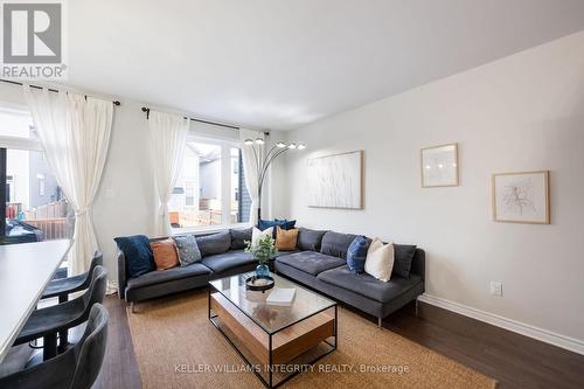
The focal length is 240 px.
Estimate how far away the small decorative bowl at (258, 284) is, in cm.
233.2
